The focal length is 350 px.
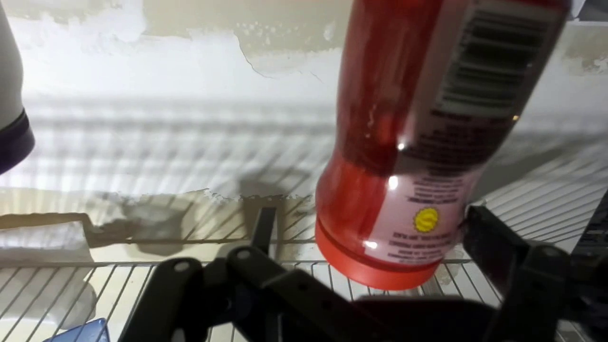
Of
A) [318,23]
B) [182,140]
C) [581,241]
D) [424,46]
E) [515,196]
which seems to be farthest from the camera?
[581,241]

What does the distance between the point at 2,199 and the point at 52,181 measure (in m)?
0.08

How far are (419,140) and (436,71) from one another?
0.02 metres

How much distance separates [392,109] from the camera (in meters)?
0.13

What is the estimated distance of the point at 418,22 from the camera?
110 mm

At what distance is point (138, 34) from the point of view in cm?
38.1

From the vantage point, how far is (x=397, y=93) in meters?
0.12

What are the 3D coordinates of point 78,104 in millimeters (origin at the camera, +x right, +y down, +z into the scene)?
(-273, -82, 417)

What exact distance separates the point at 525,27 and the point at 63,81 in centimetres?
46.2

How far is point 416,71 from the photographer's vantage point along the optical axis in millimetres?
117

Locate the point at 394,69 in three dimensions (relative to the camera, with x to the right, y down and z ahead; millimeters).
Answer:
(30, -36, 121)

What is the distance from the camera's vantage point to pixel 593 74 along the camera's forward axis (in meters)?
0.42

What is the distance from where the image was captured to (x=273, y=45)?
39.1 cm

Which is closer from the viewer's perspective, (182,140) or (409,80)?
(409,80)

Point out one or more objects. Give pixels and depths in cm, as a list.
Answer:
- cylindrical red-capped pink jar (409,147): 12.9 cm

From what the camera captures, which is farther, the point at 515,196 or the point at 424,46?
the point at 515,196

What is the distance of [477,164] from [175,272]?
11.3 cm

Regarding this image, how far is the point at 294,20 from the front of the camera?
378 millimetres
